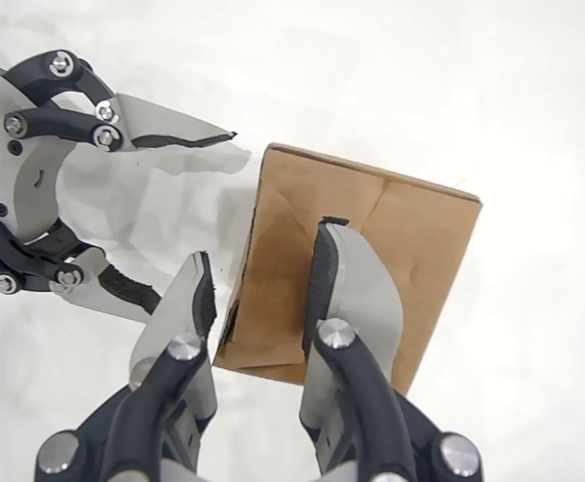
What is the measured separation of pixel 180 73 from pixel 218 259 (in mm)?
110

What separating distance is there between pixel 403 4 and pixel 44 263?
0.226 metres

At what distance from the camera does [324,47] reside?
0.201m

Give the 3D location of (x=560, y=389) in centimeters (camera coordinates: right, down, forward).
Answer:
(18.4, 10.2, 23.9)

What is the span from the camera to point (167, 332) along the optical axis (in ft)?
0.310

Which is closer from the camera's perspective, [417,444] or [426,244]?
[417,444]

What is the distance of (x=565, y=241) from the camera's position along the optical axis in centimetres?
22.1

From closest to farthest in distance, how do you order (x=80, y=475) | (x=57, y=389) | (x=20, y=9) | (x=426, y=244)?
(x=80, y=475), (x=426, y=244), (x=20, y=9), (x=57, y=389)

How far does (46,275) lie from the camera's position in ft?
0.486

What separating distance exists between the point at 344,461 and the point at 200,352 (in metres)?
0.041

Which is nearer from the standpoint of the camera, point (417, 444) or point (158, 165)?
point (417, 444)

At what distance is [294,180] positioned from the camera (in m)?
0.122

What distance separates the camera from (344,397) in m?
0.076

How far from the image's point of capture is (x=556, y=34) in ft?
0.665

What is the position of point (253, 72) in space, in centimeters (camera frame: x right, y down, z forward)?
(-2.4, -9.5, 20.1)

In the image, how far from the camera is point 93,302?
0.161m

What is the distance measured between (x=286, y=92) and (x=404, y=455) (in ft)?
0.619

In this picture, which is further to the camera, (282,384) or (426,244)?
(282,384)

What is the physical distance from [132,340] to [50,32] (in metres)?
0.192

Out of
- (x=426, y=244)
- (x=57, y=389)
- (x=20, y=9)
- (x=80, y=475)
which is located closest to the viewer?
(x=80, y=475)

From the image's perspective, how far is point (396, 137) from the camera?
0.687 ft

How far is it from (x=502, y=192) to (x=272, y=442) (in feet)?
0.734

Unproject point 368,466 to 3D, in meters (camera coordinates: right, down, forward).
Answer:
(0.013, 0.041, 0.061)
